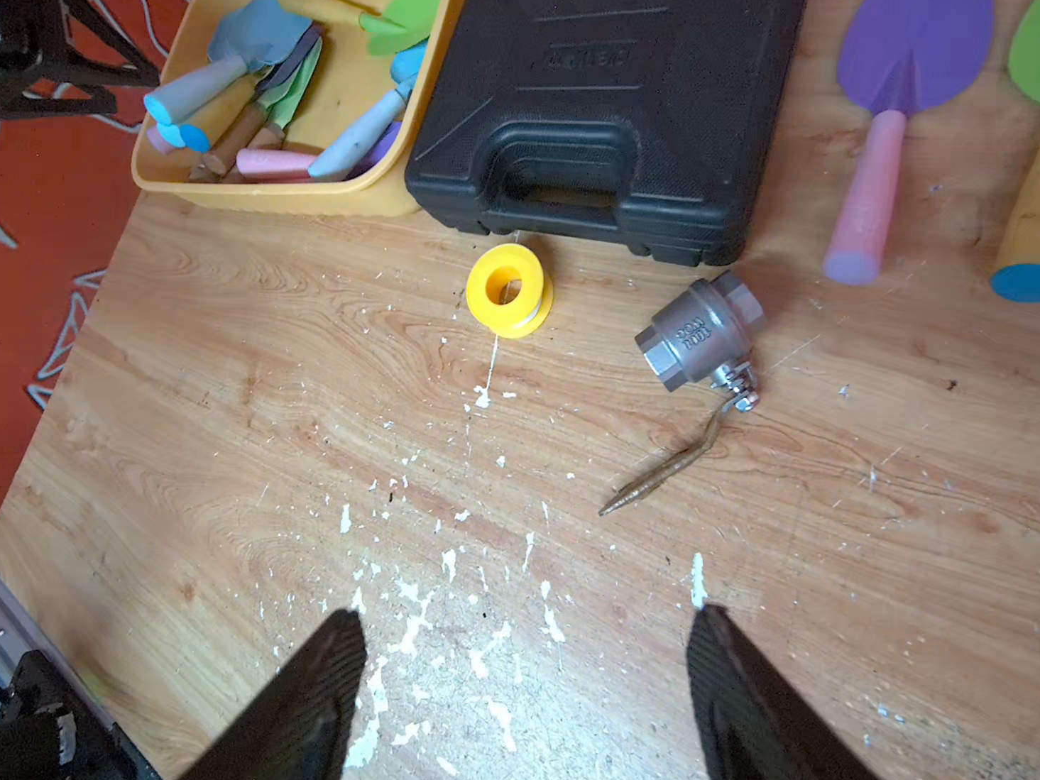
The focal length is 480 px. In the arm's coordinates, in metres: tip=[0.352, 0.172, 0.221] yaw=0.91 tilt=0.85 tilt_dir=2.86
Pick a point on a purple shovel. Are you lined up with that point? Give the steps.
Purple shovel: pixel (918, 40)
Where the gripper would land, going straight down: (667, 564)
Gap right in the image ≈ 0.170 m
Gap up in the image ≈ 0.279 m
Image right, in the arm's axes = (cos(yaw), sin(yaw)) = (cos(0.91), sin(0.91)) = (0.614, 0.790)
Image up, in the arm's axes = (-sin(yaw), cos(yaw)) = (-0.790, 0.614)
Move = gap right · image right + gap up · image up = 0.170 · (0.614, 0.790) + 0.279 · (-0.790, 0.614) = (-0.116, 0.306) m
New position = tip + move = (0.352, 0.172) + (-0.116, 0.306) = (0.236, 0.478) m
Length of the move = √((-0.116)² + 0.306²) = 0.327 m
Lined up (within 0.02 m)? 0.327 ≥ 0.02, so no
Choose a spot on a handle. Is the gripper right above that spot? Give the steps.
Handle: pixel (851, 264)
Where the gripper would land, going straight down: (667, 564)
Gap right in the image ≈ 0.106 m
Gap up in the image ≈ 0.138 m
Image right, in the arm's axes = (cos(yaw), sin(yaw)) = (cos(0.91), sin(0.91)) = (0.614, 0.790)
Image up, in the arm's axes = (-sin(yaw), cos(yaw)) = (-0.790, 0.614)
Move = gap right · image right + gap up · image up = 0.106 · (0.614, 0.790) + 0.138 · (-0.790, 0.614) = (-0.044, 0.168) m
New position = tip + move = (0.352, 0.172) + (-0.044, 0.168) = (0.308, 0.340) m
Length of the move = √((-0.044)² + 0.168²) = 0.174 m
Lined up (within 0.02 m)? 0.174 ≥ 0.02, so no
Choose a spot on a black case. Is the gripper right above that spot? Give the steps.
Black case: pixel (595, 128)
Where the gripper would land, going straight down: (667, 564)
Gap right in the image ≈ -0.014 m
Gap up in the image ≈ 0.232 m
Image right, in the arm's axes = (cos(yaw), sin(yaw)) = (cos(0.91), sin(0.91)) = (0.614, 0.790)
Image up, in the arm's axes = (-sin(yaw), cos(yaw)) = (-0.790, 0.614)
Move = gap right · image right + gap up · image up = -0.014 · (0.614, 0.790) + 0.232 · (-0.790, 0.614) = (-0.192, 0.131) m
New position = tip + move = (0.352, 0.172) + (-0.192, 0.131) = (0.160, 0.303) m
Length of the move = √((-0.192)² + 0.131²) = 0.232 m
Lined up (within 0.02 m)? 0.232 ≥ 0.02, so no
